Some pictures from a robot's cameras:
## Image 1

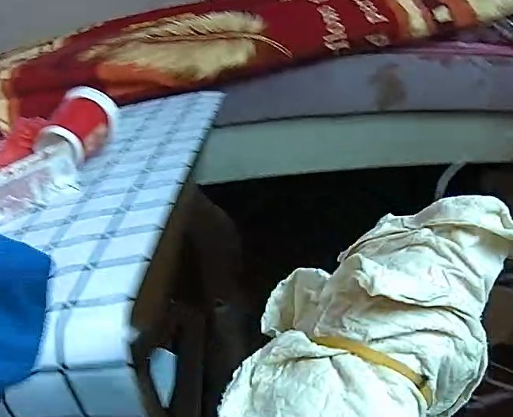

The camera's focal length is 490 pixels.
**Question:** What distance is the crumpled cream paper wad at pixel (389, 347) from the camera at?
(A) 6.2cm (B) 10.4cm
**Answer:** (B)

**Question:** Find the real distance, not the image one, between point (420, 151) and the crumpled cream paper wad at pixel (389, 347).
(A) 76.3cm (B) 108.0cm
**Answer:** (A)

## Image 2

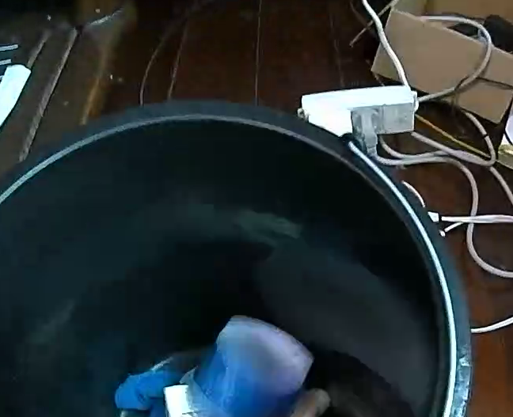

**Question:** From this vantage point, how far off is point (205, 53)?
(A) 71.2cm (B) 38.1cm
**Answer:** (A)

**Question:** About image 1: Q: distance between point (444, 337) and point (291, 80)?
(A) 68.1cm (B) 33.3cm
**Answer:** (A)

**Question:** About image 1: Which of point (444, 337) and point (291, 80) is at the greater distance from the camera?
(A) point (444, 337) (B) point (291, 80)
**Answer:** (B)

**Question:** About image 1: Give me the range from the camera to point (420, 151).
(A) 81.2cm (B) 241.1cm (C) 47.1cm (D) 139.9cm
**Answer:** (A)

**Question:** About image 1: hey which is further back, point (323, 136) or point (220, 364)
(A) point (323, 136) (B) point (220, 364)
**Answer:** (A)

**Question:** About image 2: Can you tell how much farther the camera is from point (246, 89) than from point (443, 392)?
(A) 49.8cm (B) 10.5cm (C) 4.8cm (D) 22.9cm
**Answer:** (A)

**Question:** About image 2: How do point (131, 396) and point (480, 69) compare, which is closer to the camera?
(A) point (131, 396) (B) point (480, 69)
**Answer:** (A)

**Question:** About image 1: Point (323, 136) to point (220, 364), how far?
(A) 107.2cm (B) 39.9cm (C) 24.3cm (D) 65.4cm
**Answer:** (B)

